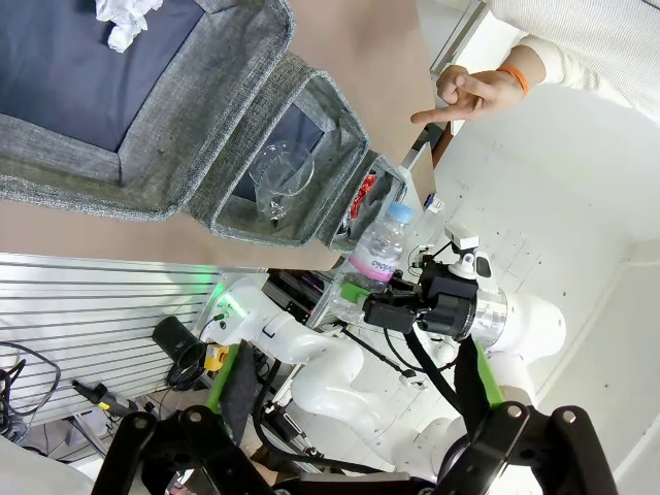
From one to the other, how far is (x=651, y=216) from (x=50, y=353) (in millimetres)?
3474

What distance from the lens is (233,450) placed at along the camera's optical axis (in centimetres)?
8.1

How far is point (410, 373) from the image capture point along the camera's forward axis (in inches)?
86.70

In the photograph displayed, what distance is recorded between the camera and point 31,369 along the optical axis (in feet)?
1.572

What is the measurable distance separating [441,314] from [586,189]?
3.127m

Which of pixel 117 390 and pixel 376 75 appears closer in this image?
pixel 376 75

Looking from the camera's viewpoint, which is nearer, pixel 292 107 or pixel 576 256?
pixel 292 107

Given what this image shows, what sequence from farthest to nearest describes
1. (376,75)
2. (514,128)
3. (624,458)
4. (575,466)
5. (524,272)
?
(524,272), (514,128), (624,458), (376,75), (575,466)

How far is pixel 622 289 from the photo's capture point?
8.650ft

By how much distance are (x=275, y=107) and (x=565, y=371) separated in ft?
11.550

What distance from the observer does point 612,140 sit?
1965mm

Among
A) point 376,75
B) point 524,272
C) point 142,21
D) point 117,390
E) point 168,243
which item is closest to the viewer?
point 142,21

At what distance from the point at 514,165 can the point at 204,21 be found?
11.647ft

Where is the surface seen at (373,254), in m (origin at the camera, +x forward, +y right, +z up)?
(0.447, 0.046, -0.001)

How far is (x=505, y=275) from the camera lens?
3236 millimetres

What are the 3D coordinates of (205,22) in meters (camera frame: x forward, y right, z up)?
(0.294, -0.123, 0.219)

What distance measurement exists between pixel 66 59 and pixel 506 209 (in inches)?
141.51

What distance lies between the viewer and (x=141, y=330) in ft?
2.418

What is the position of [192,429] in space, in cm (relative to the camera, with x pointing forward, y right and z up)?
(8.7, -3.8, -4.7)

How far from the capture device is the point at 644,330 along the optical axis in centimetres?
214.5

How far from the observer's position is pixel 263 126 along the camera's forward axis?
37.2cm

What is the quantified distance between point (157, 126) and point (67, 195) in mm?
134

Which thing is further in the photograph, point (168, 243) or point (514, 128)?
point (514, 128)
